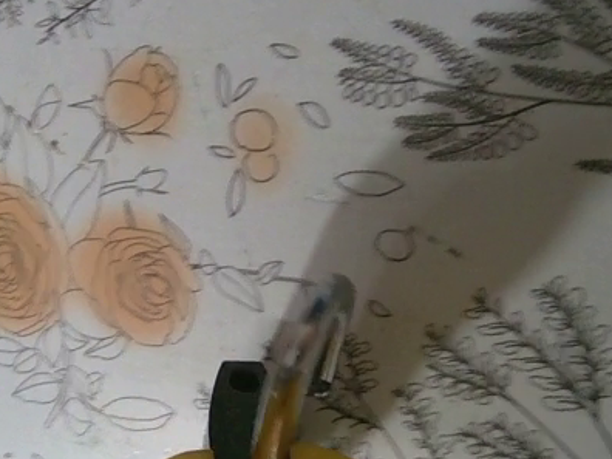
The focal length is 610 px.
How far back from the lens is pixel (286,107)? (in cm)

around 10.7 cm

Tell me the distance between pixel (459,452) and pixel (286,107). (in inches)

around 2.6 in

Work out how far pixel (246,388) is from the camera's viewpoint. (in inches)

around 4.0 in

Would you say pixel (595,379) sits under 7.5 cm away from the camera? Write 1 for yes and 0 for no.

0

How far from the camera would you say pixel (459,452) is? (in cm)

around 10.5 cm

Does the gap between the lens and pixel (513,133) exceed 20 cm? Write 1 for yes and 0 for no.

0

